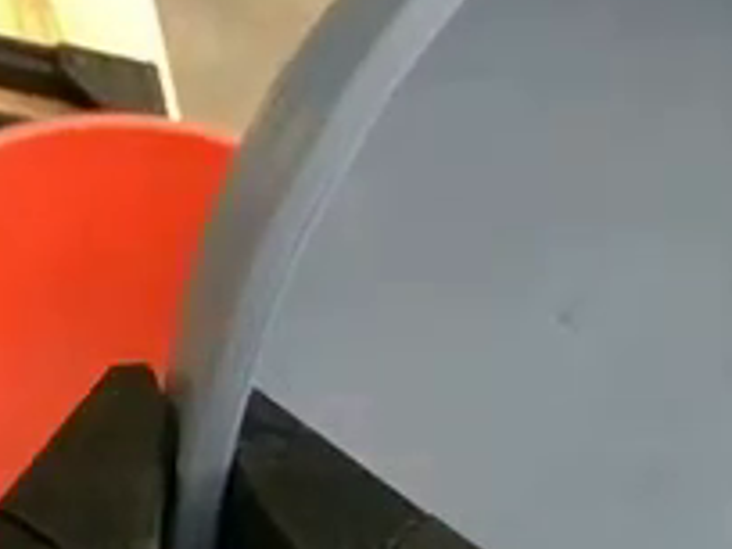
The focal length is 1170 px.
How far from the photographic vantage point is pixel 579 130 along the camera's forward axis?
0.131 metres

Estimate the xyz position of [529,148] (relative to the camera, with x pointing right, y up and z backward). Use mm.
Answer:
(16, 13, -128)

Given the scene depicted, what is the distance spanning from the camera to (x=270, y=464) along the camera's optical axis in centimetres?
8.4

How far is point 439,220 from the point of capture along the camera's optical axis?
12.4 cm

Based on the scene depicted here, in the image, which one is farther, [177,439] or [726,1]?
[726,1]

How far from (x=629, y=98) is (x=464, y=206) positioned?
22mm

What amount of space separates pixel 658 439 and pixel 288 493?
8.5cm

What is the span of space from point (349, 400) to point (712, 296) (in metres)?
0.053

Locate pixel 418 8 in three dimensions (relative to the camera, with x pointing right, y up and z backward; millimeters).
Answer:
(3, 19, -85)

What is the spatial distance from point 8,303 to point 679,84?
0.449 feet

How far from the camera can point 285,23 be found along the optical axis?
228.8 cm

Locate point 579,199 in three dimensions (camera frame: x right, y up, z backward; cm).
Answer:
(2.2, 0.8, -13.7)

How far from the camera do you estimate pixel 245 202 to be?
3.67 inches

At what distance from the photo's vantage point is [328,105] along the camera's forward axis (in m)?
0.087

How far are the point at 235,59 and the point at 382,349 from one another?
206.1 cm

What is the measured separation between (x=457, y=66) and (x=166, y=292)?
0.478 ft

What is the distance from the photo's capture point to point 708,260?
0.496 feet

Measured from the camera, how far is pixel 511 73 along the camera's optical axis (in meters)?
0.121

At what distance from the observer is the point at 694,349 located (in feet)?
0.508
